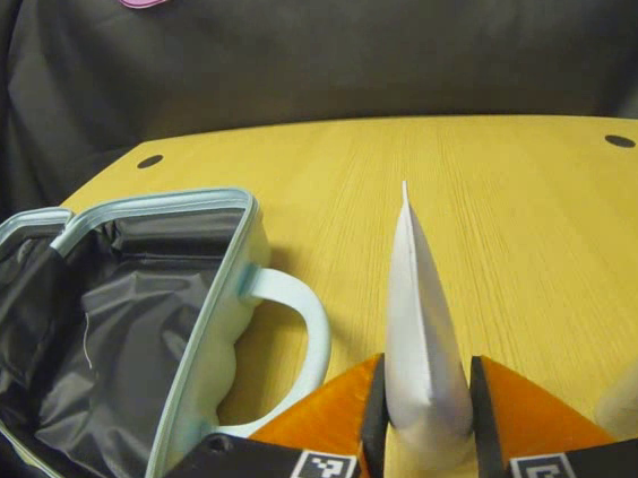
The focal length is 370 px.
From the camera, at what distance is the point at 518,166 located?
0.39 m

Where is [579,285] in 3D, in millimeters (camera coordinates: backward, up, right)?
(-227, -46, 199)

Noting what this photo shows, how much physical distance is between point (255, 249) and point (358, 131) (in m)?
0.37

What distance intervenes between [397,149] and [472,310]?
0.32 m

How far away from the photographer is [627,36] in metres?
0.37

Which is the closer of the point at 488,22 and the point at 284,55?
the point at 488,22

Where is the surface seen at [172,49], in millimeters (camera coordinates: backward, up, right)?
(-583, 397, -324)

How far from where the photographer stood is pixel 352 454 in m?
0.08

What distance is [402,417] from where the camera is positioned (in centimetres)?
9.6

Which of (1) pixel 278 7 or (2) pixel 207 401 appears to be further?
(1) pixel 278 7

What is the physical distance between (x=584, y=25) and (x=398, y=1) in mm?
336

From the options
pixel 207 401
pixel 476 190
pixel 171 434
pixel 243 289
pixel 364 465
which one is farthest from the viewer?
pixel 476 190

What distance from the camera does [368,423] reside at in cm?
9.3

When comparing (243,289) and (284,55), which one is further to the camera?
(284,55)

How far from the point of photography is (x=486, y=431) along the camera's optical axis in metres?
0.08

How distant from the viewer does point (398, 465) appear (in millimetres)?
160

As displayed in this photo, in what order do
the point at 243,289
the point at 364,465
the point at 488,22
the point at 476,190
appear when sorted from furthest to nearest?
1. the point at 488,22
2. the point at 476,190
3. the point at 243,289
4. the point at 364,465

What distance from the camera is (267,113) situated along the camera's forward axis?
0.66 meters

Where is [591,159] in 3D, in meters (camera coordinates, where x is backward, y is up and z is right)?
(-0.372, 0.121, 0.357)

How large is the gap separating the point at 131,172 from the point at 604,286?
75.1 centimetres

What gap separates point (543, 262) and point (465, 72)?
462 millimetres

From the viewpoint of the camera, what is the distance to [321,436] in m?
0.09

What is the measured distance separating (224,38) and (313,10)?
0.574 feet
